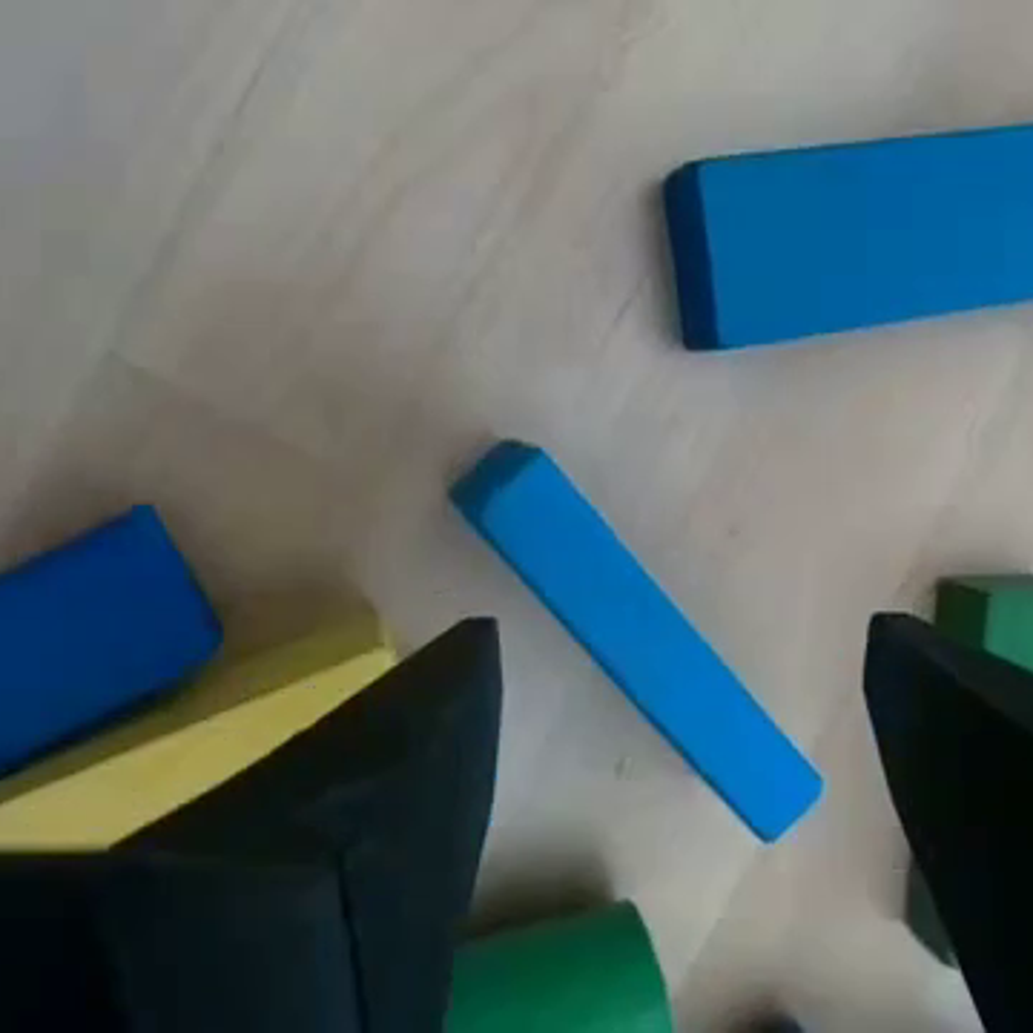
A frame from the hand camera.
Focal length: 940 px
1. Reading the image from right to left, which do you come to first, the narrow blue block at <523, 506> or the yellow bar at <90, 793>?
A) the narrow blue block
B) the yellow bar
A
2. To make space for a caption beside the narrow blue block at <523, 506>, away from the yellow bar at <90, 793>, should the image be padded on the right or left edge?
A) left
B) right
B
